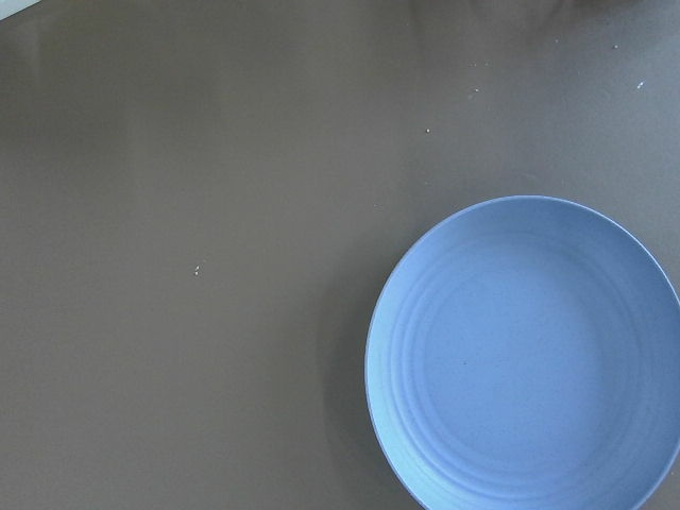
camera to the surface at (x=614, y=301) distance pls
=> 34.5 centimeters.
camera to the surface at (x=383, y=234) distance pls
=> 34.3 centimeters.
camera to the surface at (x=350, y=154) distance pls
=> 34.6 centimeters.
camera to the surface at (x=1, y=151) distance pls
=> 31.7 centimeters.
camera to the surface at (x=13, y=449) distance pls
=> 30.0 centimeters.
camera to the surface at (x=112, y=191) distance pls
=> 32.3 centimeters.
